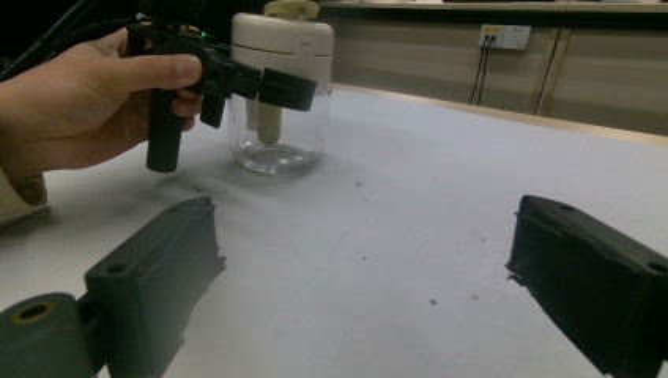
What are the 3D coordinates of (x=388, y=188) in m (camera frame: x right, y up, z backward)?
(0.044, 0.000, -0.273)

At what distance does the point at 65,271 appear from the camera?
200 mm

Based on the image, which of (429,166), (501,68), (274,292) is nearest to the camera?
(274,292)

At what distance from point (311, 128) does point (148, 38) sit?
0.13 m

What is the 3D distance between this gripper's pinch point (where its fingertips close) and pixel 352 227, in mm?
120

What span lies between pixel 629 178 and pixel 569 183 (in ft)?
0.17

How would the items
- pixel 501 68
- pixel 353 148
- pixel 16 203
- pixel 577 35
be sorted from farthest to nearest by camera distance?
pixel 501 68
pixel 577 35
pixel 353 148
pixel 16 203

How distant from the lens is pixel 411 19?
43.62 inches

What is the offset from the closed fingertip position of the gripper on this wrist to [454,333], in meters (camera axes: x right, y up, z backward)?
(0.048, -0.061, -0.047)

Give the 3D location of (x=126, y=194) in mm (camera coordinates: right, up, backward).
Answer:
(-167, -5, -276)

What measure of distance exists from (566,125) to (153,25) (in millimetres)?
470

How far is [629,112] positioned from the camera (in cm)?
118.5

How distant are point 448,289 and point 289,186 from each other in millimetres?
148

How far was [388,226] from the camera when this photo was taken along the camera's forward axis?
0.23 m

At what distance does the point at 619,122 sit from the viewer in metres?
1.21

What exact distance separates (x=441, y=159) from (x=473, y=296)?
16.0 centimetres

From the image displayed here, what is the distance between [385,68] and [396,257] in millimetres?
1519

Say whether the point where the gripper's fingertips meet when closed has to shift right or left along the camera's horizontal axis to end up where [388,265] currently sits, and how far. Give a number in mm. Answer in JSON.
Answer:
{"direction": "right", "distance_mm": 23}

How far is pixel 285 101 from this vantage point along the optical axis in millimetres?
237

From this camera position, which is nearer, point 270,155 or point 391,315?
point 391,315

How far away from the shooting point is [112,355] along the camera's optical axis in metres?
0.06

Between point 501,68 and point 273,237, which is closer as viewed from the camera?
point 273,237

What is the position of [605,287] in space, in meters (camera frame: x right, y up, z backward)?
(0.053, -0.019, -0.066)

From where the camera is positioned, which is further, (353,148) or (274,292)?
(353,148)

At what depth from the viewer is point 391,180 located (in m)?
0.28

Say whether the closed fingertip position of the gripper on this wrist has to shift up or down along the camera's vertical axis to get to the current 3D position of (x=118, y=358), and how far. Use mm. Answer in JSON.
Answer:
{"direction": "down", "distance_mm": 25}

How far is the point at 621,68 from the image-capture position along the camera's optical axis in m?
1.15
